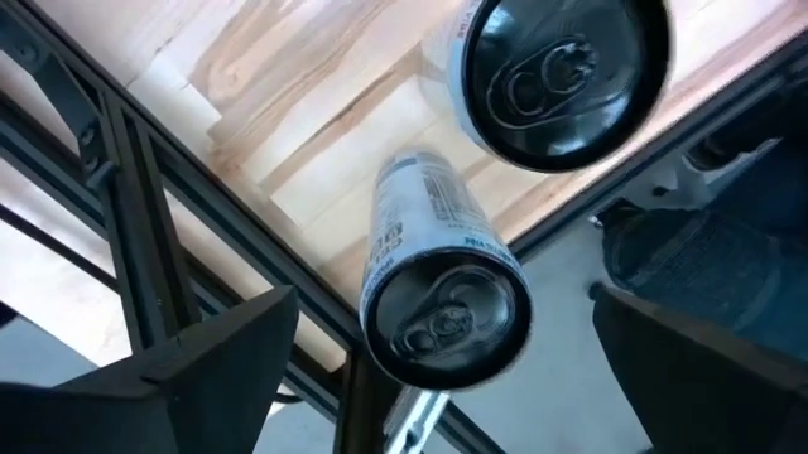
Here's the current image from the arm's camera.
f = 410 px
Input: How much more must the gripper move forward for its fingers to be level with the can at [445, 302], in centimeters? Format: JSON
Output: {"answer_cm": 2.0}
